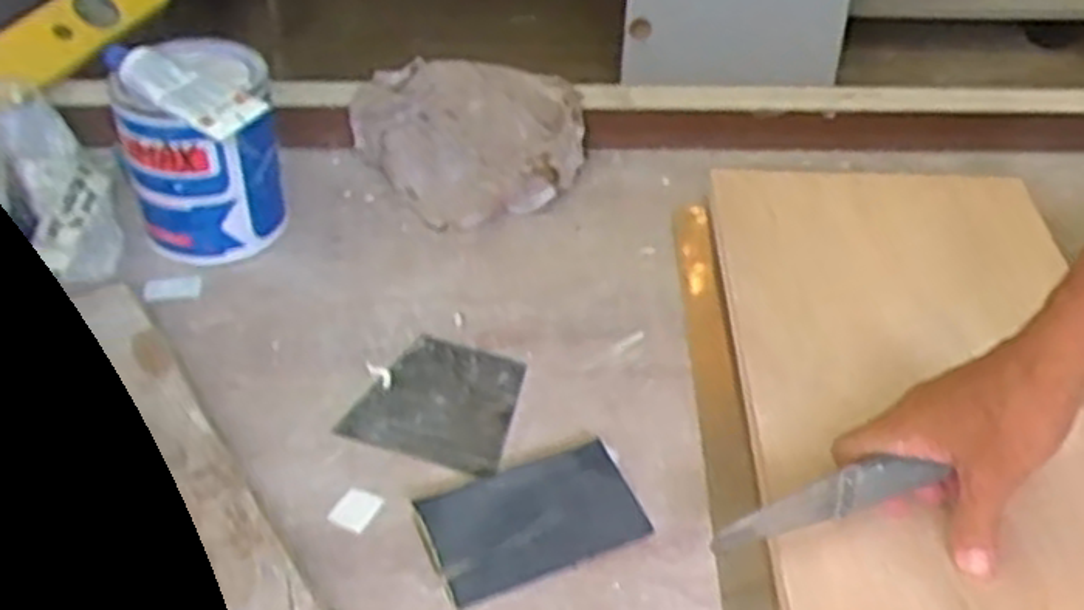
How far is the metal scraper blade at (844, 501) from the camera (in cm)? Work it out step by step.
Edges: (712, 548), (947, 464)
Physical size ≈ 12.9 cm
Apparent size = √((947 − 712)² + (548 − 464)²) = 250 px
Focal length ≈ 1030 px
Depth = focal length × physical size / apparent size = 1030 × 12.9 / 250 = 53.1 cm
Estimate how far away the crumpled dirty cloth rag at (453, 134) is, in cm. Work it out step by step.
Edges: (354, 141), (585, 141)
Physical size ≈ 17.7 cm
Apparent size = 585 − 354 = 231 px
Depth = focal length × physical size / apparent size = 1030 × 17.7 / 231 = 78.9 cm
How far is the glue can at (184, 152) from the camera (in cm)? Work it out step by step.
Edges: (183, 38), (213, 264)
Physical size ≈ 15.6 cm
Apparent size = √((213 − 183)² + (264 − 38)²) = 228 px
Depth = focal length × physical size / apparent size = 1030 × 15.6 / 228 = 70.5 cm
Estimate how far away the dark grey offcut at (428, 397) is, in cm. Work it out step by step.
Edges: (336, 424), (496, 471)
Physical size ≈ 10.2 cm
Apparent size = √((496 − 336)² + (471 − 424)²) = 167 px
Depth = focal length × physical size / apparent size = 1030 × 10.2 / 167 = 62.9 cm
